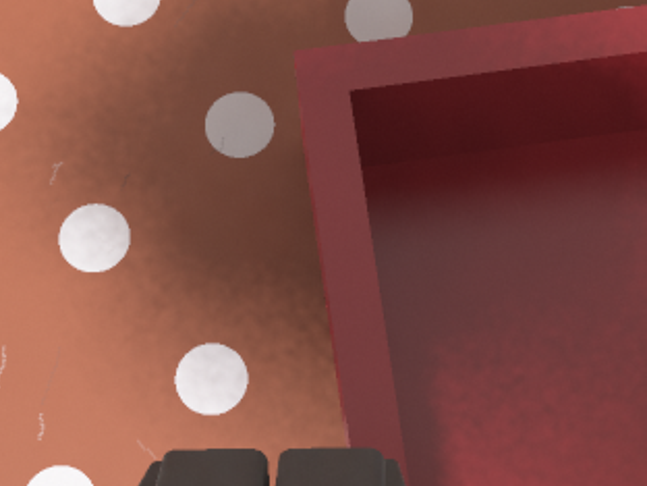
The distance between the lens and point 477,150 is 200 mm.
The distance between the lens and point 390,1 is 211 mm.
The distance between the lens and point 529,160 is 200 mm.
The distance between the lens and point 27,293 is 198 mm.
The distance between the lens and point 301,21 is 210 mm.
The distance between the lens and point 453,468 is 186 mm.
